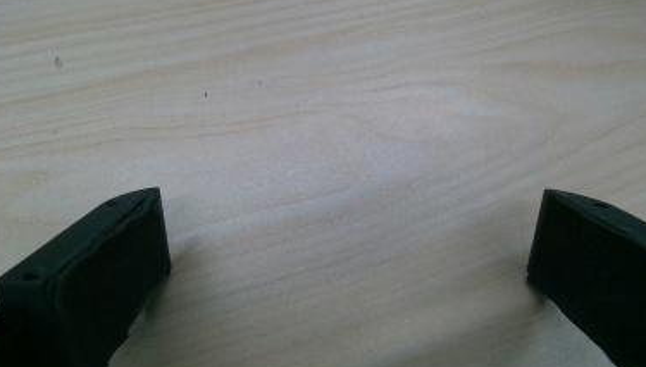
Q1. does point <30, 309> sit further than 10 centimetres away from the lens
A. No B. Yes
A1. A.

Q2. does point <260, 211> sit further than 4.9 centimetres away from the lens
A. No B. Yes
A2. B.

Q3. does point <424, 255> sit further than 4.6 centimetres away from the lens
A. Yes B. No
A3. A.

